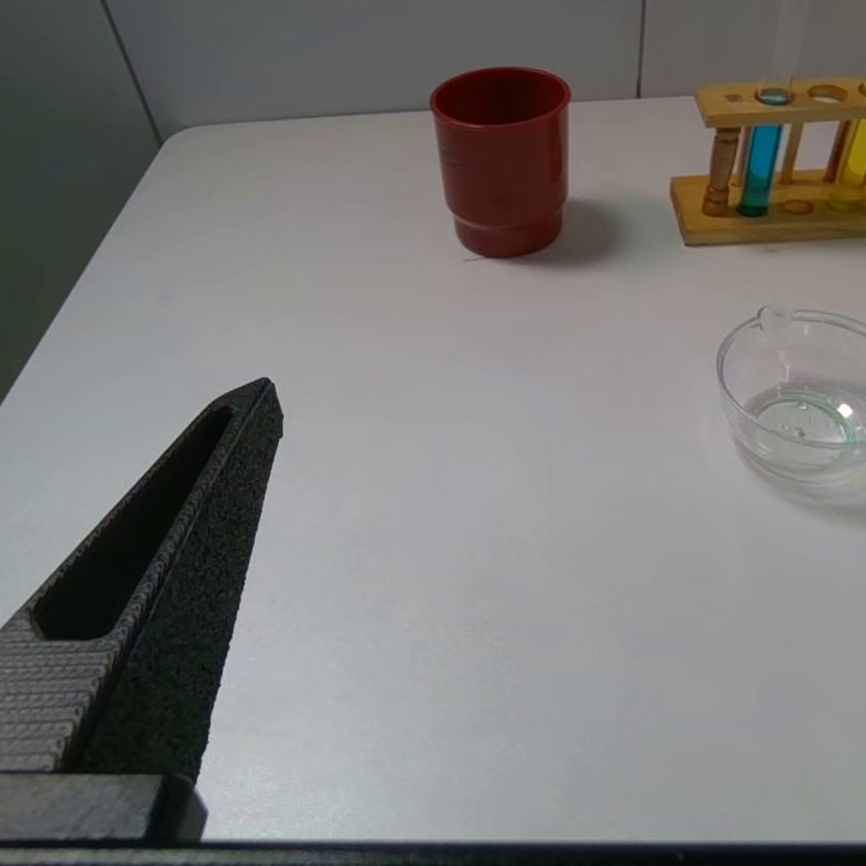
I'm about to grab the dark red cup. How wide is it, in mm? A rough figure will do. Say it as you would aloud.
Seventy-three millimetres.

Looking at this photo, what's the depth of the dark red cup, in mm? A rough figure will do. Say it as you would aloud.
Four hundred eighty-eight millimetres.

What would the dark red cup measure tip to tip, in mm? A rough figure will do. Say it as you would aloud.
One hundred fifteen millimetres.

